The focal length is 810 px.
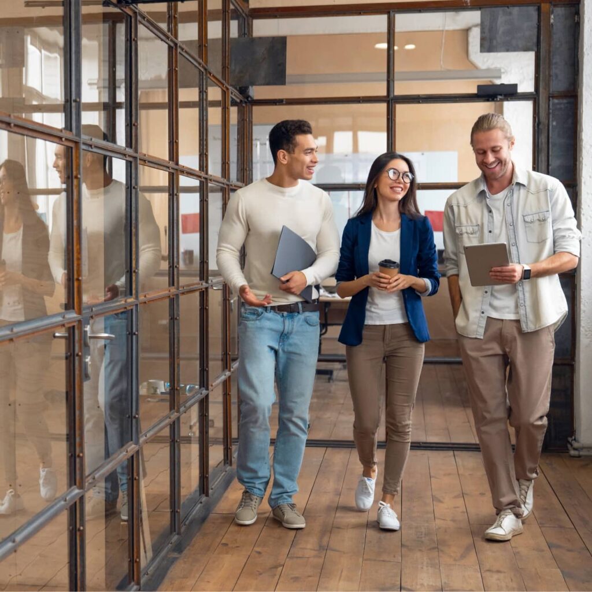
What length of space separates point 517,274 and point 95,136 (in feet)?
5.19

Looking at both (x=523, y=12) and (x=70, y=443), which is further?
(x=523, y=12)

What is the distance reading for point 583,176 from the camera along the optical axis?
425 cm

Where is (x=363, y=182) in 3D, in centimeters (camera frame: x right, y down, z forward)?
(37, -63, 450)

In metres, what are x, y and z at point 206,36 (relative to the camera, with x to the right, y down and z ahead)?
(-0.37, -1.08, 3.38)

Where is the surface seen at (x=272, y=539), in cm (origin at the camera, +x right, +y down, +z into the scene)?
(-9, 94, 314)

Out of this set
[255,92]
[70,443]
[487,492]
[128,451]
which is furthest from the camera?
[255,92]

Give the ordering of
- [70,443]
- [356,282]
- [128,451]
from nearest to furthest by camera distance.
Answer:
[70,443], [128,451], [356,282]

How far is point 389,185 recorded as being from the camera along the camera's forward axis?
3.12 meters

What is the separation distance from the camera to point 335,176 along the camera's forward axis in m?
4.53

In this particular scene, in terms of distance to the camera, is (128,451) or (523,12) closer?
(128,451)

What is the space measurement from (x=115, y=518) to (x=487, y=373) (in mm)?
1516

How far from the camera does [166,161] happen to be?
279cm

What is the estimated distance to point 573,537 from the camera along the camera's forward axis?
10.3ft

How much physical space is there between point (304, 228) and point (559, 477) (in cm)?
186

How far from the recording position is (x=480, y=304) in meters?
3.10

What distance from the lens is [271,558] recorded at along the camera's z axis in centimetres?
295

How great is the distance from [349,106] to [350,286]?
1667mm

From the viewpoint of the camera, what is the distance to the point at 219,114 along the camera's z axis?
375 cm

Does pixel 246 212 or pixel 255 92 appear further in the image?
pixel 255 92

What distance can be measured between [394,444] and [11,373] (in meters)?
1.91

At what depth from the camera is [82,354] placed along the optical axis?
200cm

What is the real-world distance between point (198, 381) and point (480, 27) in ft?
8.05
